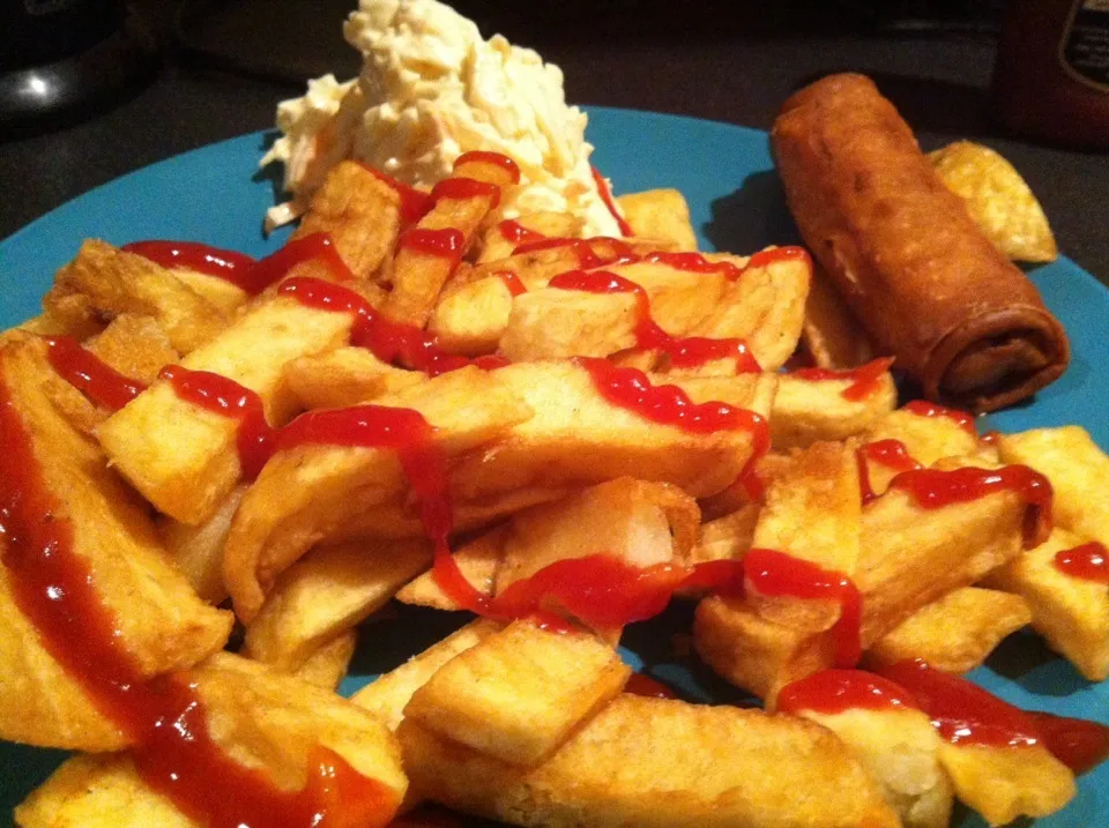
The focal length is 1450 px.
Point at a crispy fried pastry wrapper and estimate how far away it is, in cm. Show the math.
Pixel: (912, 251)
Endpoints: (794, 96), (1022, 398)
Span in the image = √((1022 − 794)² + (398 − 96)²) = 378 px
Physical span ≈ 9.0 cm
Depth = focal length × physical span / span in the image = 1450 × 9.0 / 378 = 34.5 cm
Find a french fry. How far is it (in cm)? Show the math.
Pixel: (661, 774)
Endpoints: (408, 767), (869, 777)
Span in the image = √((869 − 408)² + (777 − 767)²) = 461 px
Physical span ≈ 7.8 cm
Depth = focal length × physical span / span in the image = 1450 × 7.8 / 461 = 24.5 cm
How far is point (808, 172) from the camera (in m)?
0.376
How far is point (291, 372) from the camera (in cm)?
27.9
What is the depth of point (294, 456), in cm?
26.2
